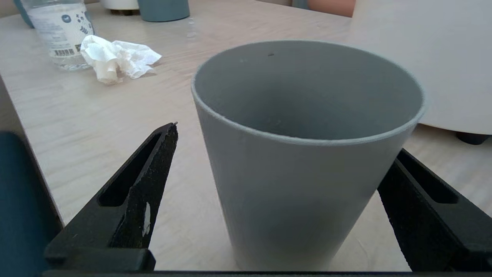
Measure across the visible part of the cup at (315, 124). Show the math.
Actual size ≈ 8.3 cm
Edge pixels: (294, 40), (345, 238)
Apparent size = sqrt((345 - 294)^2 + (238 - 40)^2) = 204 px
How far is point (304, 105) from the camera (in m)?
0.121
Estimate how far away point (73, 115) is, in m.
0.277
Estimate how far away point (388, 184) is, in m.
0.096
